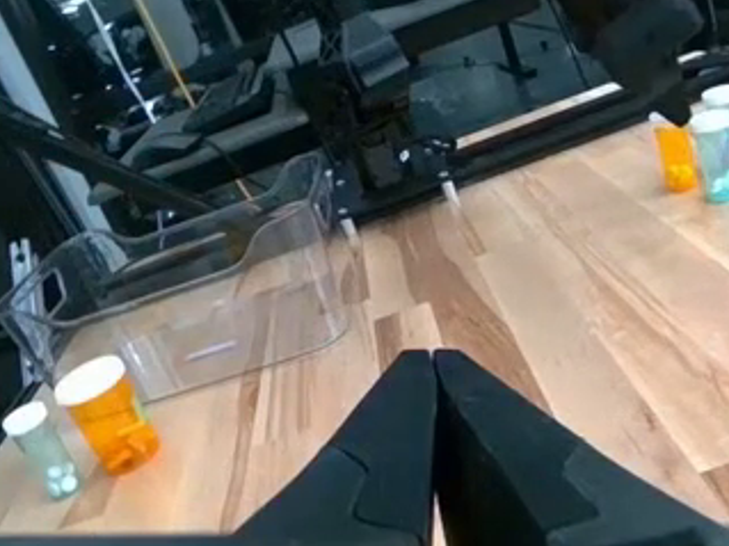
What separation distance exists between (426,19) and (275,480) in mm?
831

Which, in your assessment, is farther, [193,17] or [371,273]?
[193,17]

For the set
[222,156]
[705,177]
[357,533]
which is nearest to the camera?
[357,533]

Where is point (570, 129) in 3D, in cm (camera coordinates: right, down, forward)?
(21.3, -14.9, 76.0)

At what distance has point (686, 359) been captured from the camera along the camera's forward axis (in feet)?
1.268

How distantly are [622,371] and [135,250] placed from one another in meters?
0.514

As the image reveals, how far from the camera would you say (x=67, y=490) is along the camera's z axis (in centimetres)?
49.0

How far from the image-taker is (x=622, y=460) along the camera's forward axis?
0.338 meters

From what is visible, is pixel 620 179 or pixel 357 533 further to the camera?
pixel 620 179

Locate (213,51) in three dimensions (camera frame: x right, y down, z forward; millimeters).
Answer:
(-768, -1131, 3742)

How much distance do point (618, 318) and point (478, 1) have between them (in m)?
0.765

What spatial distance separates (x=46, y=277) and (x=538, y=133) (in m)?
0.505

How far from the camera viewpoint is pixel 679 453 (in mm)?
330

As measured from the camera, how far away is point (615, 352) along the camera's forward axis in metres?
0.413

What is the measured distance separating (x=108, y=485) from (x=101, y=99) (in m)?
3.697

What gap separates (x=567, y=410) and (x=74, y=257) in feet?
1.529

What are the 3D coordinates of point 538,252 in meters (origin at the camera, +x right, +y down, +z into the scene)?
(0.133, -0.016, 0.565)

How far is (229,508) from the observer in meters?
0.412

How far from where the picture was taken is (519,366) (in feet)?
1.428

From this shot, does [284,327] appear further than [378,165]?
No

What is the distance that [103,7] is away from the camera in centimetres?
365.8

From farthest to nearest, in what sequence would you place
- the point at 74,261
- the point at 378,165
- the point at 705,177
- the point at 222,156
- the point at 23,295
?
the point at 222,156 > the point at 378,165 > the point at 74,261 > the point at 23,295 > the point at 705,177

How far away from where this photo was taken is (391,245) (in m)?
0.683
